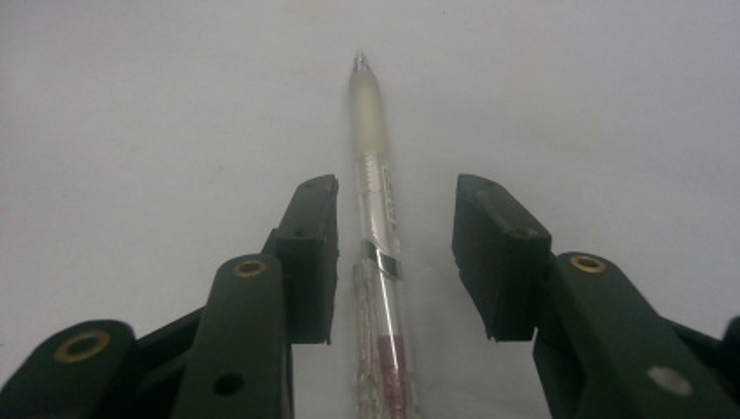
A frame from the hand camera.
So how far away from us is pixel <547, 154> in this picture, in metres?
0.137 m
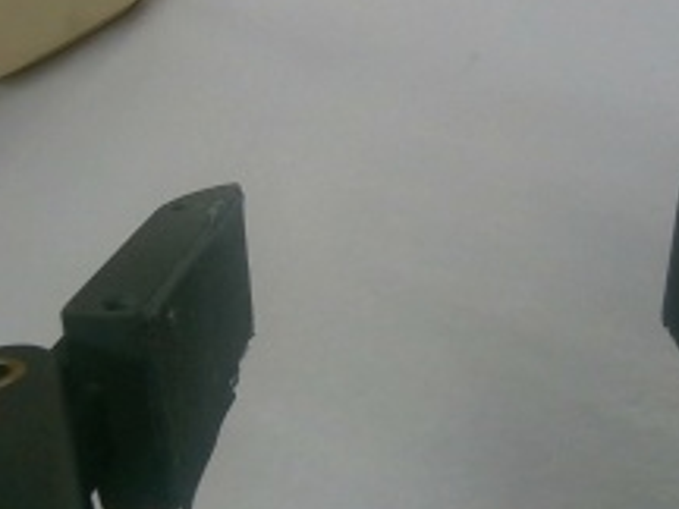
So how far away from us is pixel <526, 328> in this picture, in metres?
0.150 m
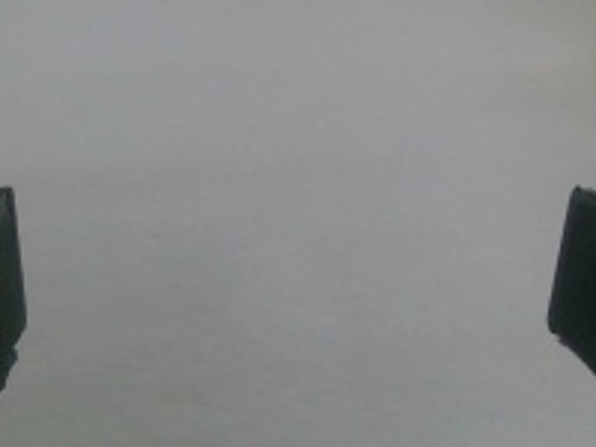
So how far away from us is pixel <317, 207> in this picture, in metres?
0.184 m
